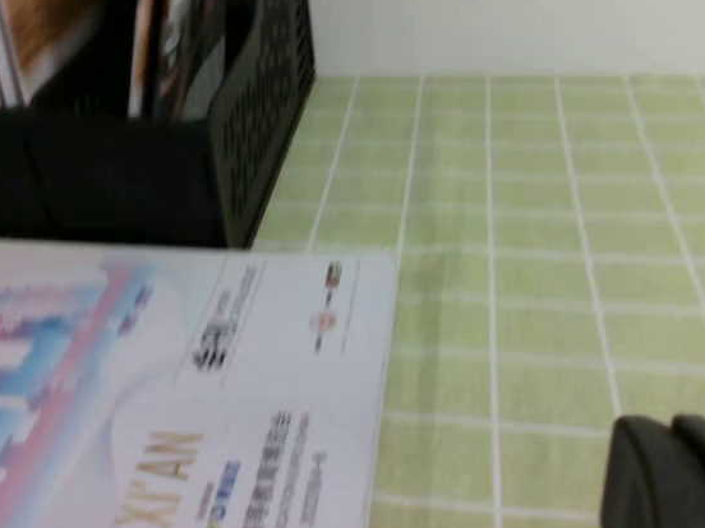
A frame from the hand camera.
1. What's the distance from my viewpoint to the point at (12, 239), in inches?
15.2 in
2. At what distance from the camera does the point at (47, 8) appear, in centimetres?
35.7 cm
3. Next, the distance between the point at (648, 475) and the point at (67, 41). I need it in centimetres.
36.1 cm
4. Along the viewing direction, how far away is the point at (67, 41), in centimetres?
37.9 cm
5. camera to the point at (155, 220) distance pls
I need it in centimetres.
35.8 cm
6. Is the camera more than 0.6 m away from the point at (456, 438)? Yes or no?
no
